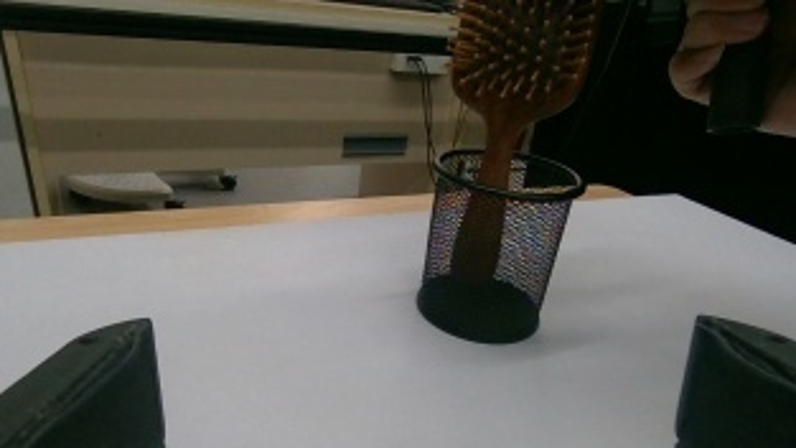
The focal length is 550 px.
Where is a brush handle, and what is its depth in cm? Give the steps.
Pixel: (738, 90)
Edges: (733, 133), (743, 44)
Size in pixels = √((743 − 733)² + (133 − 44)²) = 90 px
Actual size ≈ 4.3 cm
Depth = focal length × actual size ÷ size in pixels = 550 × 4.3 ÷ 90 = 26.3 cm
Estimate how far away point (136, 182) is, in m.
1.861
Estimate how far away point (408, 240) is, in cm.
46.8
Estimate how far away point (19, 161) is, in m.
1.234
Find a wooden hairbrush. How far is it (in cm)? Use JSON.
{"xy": [522, 44], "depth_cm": 31.0}
